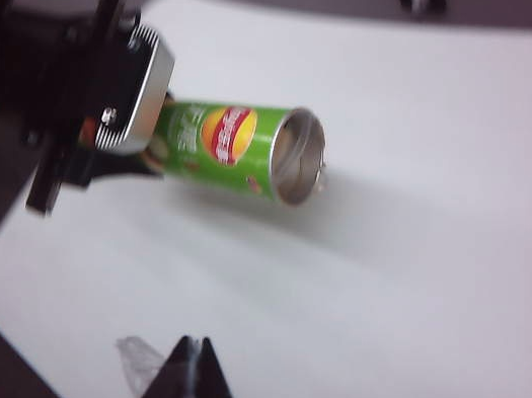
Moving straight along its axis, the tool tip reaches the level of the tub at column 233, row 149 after 7.6 inches.
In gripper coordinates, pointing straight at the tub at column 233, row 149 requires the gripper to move down.
